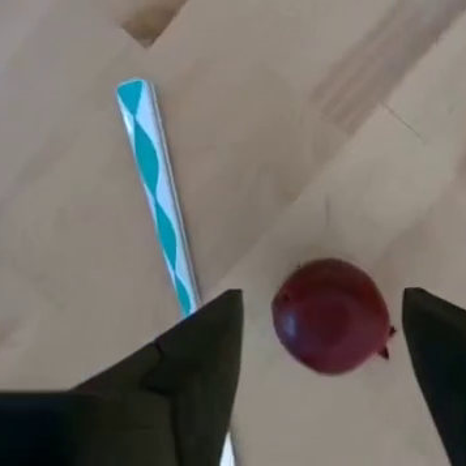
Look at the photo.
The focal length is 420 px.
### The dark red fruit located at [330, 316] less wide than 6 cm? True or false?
True

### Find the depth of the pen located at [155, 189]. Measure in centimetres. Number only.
19

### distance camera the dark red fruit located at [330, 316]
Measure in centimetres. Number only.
16

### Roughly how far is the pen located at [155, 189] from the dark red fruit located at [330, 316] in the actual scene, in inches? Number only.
4

